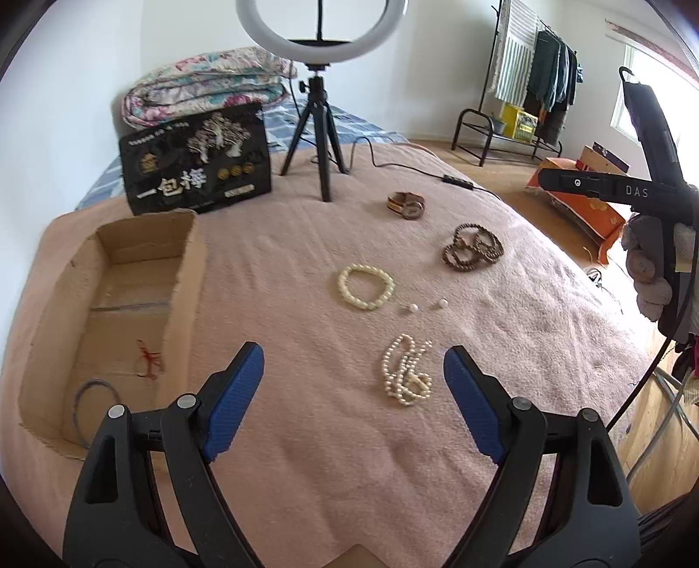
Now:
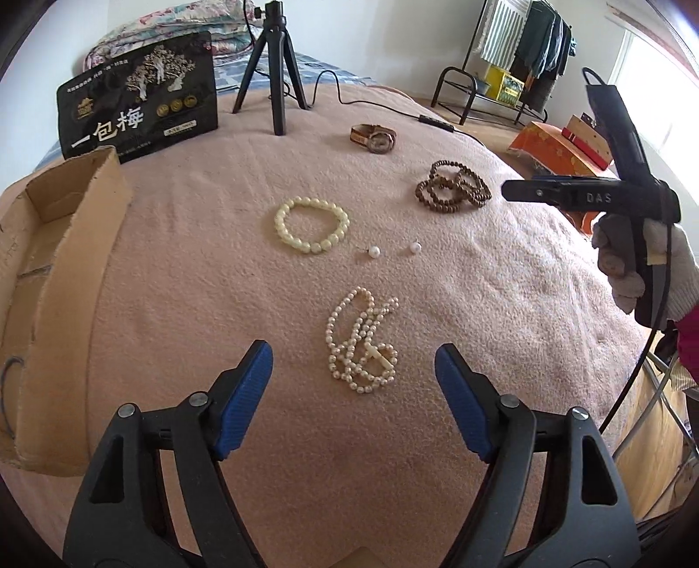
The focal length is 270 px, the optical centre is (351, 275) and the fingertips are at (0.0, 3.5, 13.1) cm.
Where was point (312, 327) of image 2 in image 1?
[372, 362]
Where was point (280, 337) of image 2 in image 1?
[351, 370]
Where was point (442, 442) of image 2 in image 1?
[462, 440]
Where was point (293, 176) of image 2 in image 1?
[346, 244]
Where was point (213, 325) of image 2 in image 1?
[300, 361]
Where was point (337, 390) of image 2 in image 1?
[391, 404]
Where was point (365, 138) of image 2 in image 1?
[400, 206]
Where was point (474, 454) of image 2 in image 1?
[486, 456]
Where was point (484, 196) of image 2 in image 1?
[497, 254]
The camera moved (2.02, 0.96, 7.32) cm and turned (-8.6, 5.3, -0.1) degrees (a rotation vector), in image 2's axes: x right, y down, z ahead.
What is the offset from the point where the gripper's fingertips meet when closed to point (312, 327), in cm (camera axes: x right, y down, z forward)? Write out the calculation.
Same point in image 1: (372, 362)
Lens distortion: small
Without the rotation = (372, 362) rotated by (8.6, -5.3, 0.1) degrees = (347, 319)
Shift in x = 347 - 312 = 35 px
Pixels from centre = 347 - 351 = -4 px
Depth = (focal length × move right - pixels from centre × move ahead) / shift = (270 × 2.02 - (-4) × 7.32) / 35 = (545.4 - (-29.28)) / 35 = 574.68 / 35 = 16.4 cm
Right of the camera = (x - centre x) × depth / focal length = (312 - 351) × 16.4 / 270 = -2.4 cm
Down from the camera = (y - centre y) × depth / focal length = (327 - 275) × 16.4 / 270 = 3.2 cm
Offset = (right, down, depth) - fingertips = (-2.4, 3.2, 16.4) - (0.0, 3.5, 13.1) = (-2.4, -0.3, 3.3) cm
Between the fingers? no
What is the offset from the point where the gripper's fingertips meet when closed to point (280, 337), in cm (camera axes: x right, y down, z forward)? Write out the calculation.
Same point in image 1: (351, 370)
Lens distortion: too large to triangulate
Depth by eye ≈ 15.0 cm
Right of the camera ≈ -4.1 cm
Down from the camera ≈ 3.6 cm
Offset = (right, down, depth) - fingertips = (-4.1, 3.6, 15.0) - (0.0, 3.5, 13.1) = (-4.1, 0.1, 1.9) cm
Between the fingers? no
